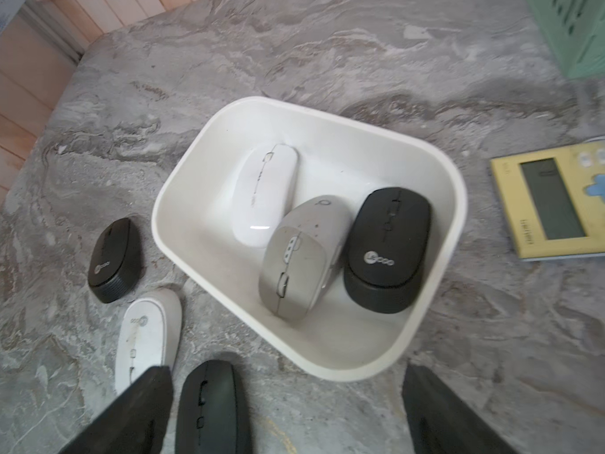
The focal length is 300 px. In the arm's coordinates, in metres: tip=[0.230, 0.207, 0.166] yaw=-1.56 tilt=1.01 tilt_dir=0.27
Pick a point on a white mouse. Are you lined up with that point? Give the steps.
White mouse: pixel (266, 175)
Going straight down, the gripper lands at: (350, 383)
Error right in the picture ~ -0.077 m
Error up in the picture ~ 0.173 m
Picture right, in the arm's axes = (cos(yaw), sin(yaw)) = (cos(-1.56), sin(-1.56)) = (0.011, -1.000)
Picture up, in the arm's axes = (-sin(yaw), cos(yaw)) = (1.000, 0.011)
Move = error right * picture right + error up * picture up = -0.077 * (0.011, -1.000) + 0.173 * (1.000, 0.011) = (0.172, 0.079) m
Target = tip + move = (0.230, 0.207) + (0.172, 0.079) = (0.402, 0.286) m
Distance to move = sqrt(0.172**2 + 0.079**2) = 0.189 m
Lined up (within 0.02 m)? 0.189 >= 0.02, so no
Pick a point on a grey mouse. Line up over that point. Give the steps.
Grey mouse: pixel (302, 262)
Going straight down, the gripper lands at: (350, 383)
Error right in the picture ~ -0.038 m
Error up in the picture ~ 0.080 m
Picture right, in the arm's axes = (cos(yaw), sin(yaw)) = (cos(-1.56), sin(-1.56)) = (0.011, -1.000)
Picture up, in the arm's axes = (-sin(yaw), cos(yaw)) = (1.000, 0.011)
Move = error right * picture right + error up * picture up = -0.038 * (0.011, -1.000) + 0.080 * (1.000, 0.011) = (0.080, 0.039) m
Target = tip + move = (0.230, 0.207) + (0.080, 0.039) = (0.310, 0.246) m
Distance to move = sqrt(0.080**2 + 0.039**2) = 0.089 m
Lined up to begin with (within 0.02 m)? 0.089 >= 0.02, so no
